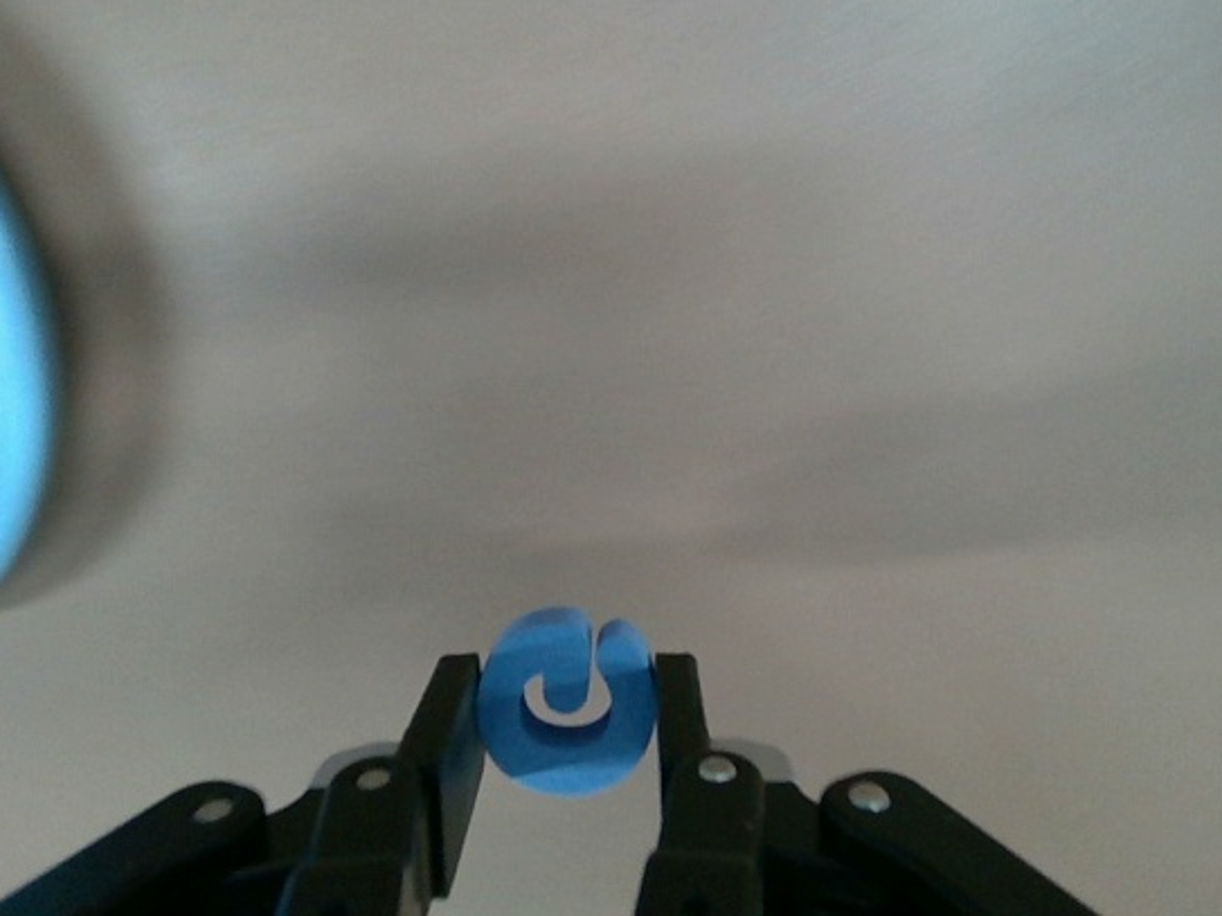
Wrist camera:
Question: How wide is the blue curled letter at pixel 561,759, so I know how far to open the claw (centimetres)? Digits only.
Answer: 2.9

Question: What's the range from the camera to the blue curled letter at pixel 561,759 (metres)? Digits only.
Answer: 0.142

